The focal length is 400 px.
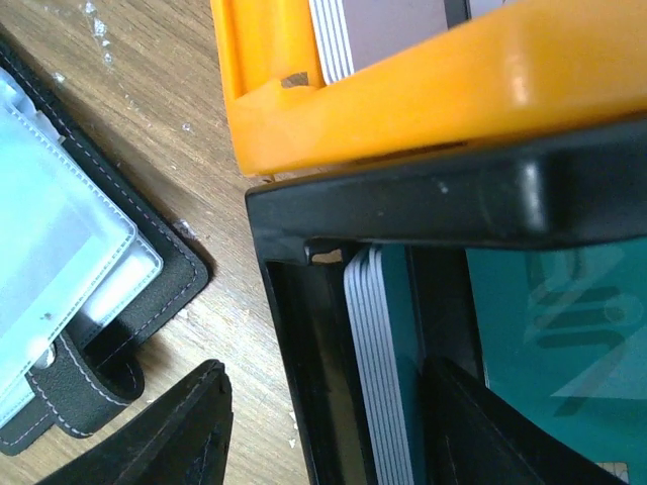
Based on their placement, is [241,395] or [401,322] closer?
[401,322]

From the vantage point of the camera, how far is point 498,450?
6.0 centimetres

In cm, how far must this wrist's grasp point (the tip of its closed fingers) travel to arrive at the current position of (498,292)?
5.1

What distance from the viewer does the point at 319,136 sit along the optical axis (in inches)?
2.38

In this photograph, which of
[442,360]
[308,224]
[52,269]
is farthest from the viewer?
[52,269]

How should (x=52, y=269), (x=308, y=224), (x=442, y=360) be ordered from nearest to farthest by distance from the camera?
(x=308, y=224), (x=442, y=360), (x=52, y=269)

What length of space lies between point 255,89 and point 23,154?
0.078m

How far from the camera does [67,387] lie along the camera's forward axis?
0.114 m

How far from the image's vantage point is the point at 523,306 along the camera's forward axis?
0.105m

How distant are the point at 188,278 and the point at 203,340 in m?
0.021

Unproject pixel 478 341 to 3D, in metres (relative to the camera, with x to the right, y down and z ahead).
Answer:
(0.042, 0.026, 0.107)

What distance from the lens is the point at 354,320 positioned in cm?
7.1

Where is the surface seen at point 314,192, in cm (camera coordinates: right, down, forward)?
(-0.2, -0.8, 6.1)

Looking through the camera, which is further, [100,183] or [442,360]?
[100,183]

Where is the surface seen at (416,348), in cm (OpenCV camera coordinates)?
(1.9, 2.1, 8.1)

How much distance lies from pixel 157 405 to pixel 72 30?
0.355ft

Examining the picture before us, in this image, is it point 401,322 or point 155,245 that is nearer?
point 401,322

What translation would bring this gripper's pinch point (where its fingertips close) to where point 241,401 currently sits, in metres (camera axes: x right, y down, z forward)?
(-0.028, 0.018, 0.032)

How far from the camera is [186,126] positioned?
11.4cm

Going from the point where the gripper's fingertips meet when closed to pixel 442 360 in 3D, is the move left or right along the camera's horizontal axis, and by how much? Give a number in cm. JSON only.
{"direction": "right", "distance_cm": 2.5}

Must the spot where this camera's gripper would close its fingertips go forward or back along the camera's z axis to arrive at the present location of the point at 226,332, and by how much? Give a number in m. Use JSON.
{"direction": "forward", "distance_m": 0.028}

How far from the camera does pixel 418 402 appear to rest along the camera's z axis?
0.266 feet

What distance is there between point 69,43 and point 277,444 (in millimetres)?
138

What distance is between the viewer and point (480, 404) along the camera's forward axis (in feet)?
0.225

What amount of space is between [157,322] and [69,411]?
3.5cm

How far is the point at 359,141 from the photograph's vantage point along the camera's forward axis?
0.055 m

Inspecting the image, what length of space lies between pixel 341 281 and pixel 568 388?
80 mm
